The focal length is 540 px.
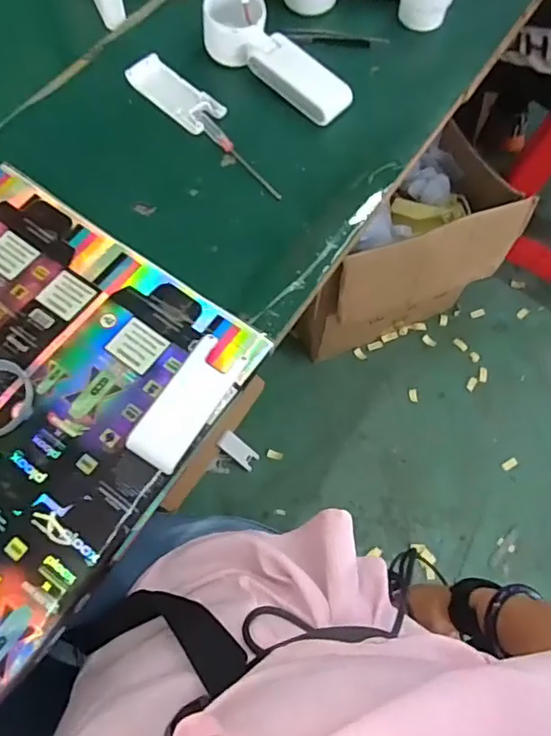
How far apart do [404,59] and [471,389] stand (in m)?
0.807

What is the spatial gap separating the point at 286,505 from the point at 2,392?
778mm

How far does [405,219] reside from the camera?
99.2 cm

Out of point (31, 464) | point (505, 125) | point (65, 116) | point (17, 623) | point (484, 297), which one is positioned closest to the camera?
point (17, 623)

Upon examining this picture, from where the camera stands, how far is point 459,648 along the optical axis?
1.055 ft

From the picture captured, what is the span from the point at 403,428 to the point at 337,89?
2.590 ft

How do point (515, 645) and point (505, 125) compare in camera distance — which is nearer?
point (515, 645)

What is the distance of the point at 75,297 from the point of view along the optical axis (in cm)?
44.3

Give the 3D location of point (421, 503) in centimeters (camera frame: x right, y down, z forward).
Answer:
(30.2, 28.0, 111.1)

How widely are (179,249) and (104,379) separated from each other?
0.130 metres

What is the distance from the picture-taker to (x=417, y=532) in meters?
1.091

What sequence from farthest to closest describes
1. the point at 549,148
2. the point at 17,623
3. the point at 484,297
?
the point at 484,297 → the point at 549,148 → the point at 17,623

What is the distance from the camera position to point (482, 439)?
1.167 meters

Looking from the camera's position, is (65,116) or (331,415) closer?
(65,116)

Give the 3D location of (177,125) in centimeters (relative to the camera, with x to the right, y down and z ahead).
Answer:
(-9.3, -23.1, 51.0)

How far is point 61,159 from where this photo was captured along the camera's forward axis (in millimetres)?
495

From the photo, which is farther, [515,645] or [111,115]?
[111,115]

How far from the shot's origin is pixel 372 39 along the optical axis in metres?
0.565

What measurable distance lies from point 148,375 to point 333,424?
0.781m

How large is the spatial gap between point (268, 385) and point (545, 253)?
689 mm

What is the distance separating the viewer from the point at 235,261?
460 mm

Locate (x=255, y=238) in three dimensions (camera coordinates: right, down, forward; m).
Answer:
(-0.018, -0.113, 0.468)

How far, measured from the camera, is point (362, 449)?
1.141 meters
